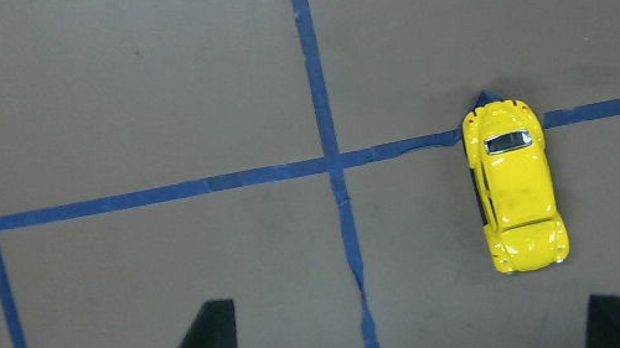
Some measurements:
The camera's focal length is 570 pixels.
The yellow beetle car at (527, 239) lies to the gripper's right.
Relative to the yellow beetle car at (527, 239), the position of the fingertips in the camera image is lower.
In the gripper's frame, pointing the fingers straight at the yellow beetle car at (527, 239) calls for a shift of 83 mm to the right and 39 mm down.
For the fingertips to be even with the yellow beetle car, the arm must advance 177 mm.
